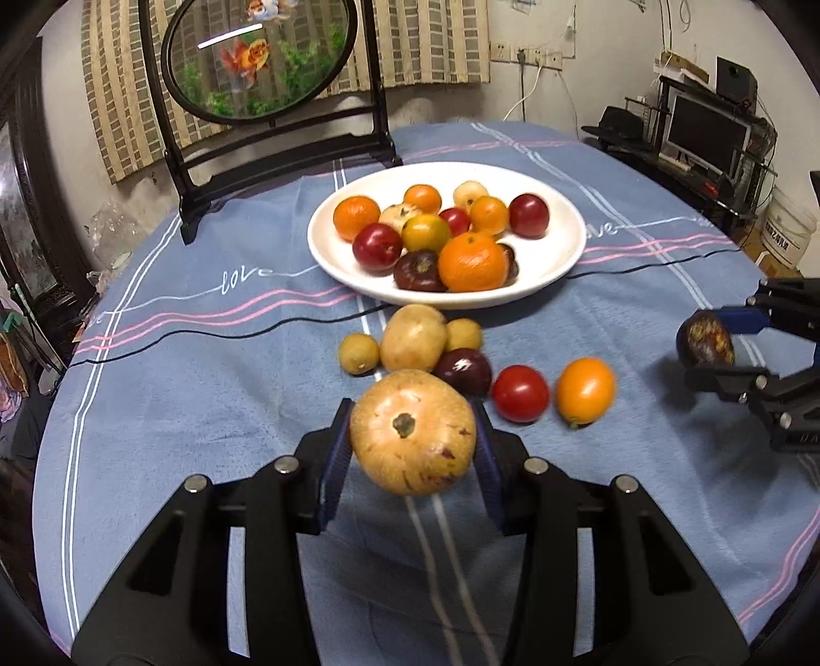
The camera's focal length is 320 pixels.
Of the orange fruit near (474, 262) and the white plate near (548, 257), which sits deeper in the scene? The white plate.
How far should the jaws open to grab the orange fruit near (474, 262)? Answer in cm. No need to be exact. 4cm.
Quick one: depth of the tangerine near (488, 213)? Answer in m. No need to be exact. 0.26m.
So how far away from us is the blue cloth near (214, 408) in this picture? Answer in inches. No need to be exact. 7in.
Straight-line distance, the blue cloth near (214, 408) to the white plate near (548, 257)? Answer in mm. 284mm.
